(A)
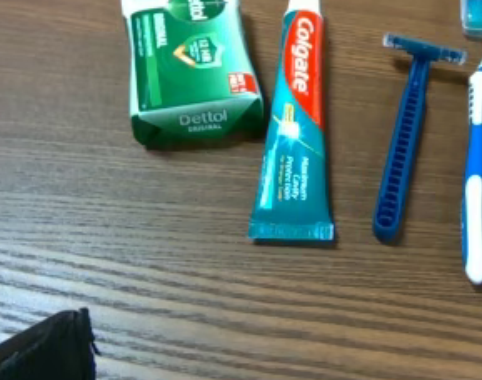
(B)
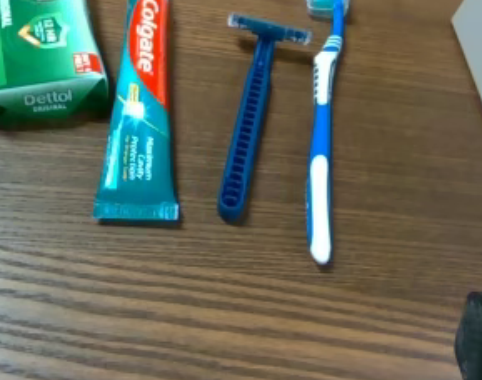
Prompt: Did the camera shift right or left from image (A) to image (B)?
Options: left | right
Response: right

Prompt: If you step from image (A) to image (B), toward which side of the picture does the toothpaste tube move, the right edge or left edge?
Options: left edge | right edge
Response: left edge

